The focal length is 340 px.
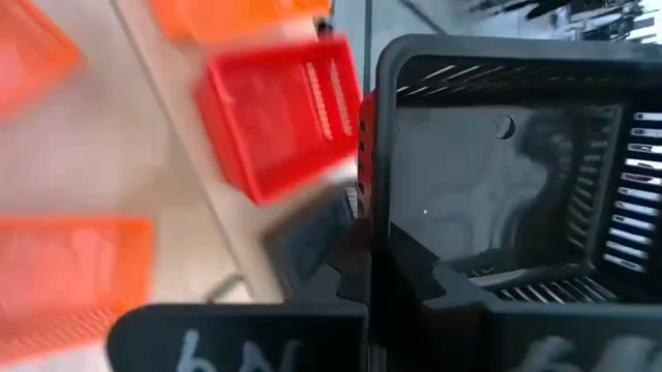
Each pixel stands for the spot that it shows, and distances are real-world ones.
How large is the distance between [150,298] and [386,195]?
1.254 ft

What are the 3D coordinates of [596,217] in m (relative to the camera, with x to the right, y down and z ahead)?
(0.147, 0.017, 0.185)

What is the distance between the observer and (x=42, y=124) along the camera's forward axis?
31.0 cm

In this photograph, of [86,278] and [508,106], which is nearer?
[508,106]

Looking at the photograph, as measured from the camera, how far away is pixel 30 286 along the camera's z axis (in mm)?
294

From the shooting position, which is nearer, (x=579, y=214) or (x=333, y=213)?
(x=579, y=214)

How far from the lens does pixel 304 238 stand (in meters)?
0.35

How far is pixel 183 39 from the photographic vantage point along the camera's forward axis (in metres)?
0.27

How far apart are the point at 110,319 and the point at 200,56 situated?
0.27m

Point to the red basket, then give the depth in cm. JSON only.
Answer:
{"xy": [280, 119], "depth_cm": 34.5}

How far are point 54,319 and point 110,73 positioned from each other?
0.816ft

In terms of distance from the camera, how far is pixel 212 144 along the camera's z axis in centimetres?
28.3

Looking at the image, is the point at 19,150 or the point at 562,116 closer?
the point at 562,116

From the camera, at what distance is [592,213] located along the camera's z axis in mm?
185

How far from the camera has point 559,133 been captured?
0.18 metres

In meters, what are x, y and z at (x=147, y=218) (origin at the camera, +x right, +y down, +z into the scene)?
(-0.206, 0.036, 0.375)

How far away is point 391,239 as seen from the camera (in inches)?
3.63

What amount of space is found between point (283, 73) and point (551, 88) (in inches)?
9.90
